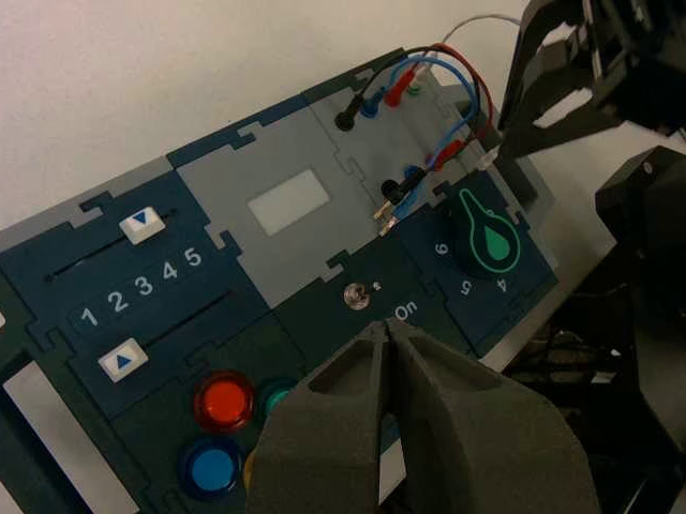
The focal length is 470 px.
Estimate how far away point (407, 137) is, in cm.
33.4
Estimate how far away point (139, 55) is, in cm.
36.2
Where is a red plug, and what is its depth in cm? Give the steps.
Location: (392, 96)
Endpoints: (389, 105), (409, 70)
Apparent size = sqrt((409 - 389)^2 + (105 - 70)^2) = 40 px
Physical size: about 2.8 cm
Distance = focal length * physical size / apparent size = 470 * 2.8 / 40 = 32.9 cm
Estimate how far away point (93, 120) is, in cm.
33.8
